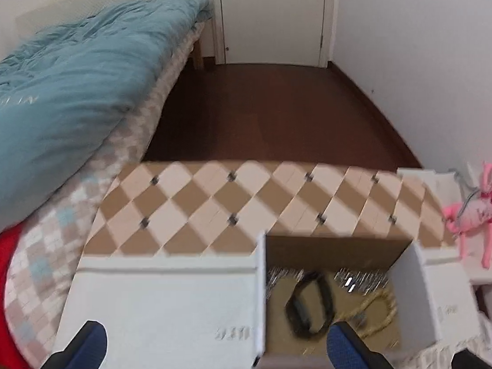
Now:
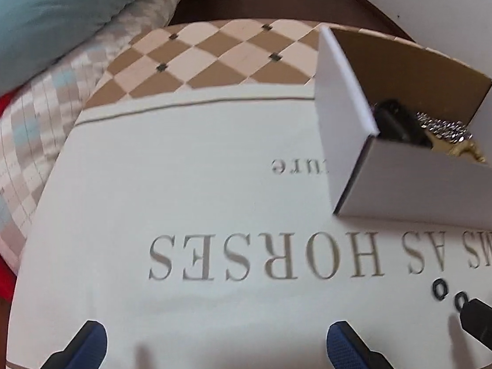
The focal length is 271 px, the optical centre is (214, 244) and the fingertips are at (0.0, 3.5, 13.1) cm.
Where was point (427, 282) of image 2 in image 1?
out of view
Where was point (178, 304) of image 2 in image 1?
out of view
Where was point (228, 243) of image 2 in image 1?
out of view
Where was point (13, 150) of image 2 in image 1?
[32, 285]
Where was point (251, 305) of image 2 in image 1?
out of view
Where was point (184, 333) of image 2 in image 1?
out of view
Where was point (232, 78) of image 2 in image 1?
[196, 246]
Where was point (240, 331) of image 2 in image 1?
out of view
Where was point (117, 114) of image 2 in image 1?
[110, 269]
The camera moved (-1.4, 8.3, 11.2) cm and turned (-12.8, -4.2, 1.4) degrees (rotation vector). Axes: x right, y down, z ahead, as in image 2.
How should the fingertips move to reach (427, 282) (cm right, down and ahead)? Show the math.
Match in image 1: out of view, so can't triangulate
Estimated depth ≈ 13.1 cm
Right of the camera ≈ 13.4 cm
Down from the camera ≈ 2.4 cm
Offset = (right, down, depth) - fingertips = (13.4, 2.4, 13.1) - (0.0, 3.5, 13.1) = (13.4, -1.1, 0.0) cm
Is that point where the fingertips would close? no
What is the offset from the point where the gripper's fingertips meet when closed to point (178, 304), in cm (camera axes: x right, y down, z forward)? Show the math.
Match in image 1: out of view, so can't triangulate
Estimated depth ≈ 15.1 cm
Right of the camera = (x - centre x) · depth / focal length = (178 - 214) · 15.1 / 271 = -2.0 cm
Down from the camera = (y - centre y) · depth / focal length = (304 - 244) · 15.1 / 271 = 3.3 cm
Offset = (right, down, depth) - fingertips = (-2.0, 3.3, 15.1) - (0.0, 3.5, 13.1) = (-2.0, -0.2, 2.0) cm
Is that point where the fingertips would close? no
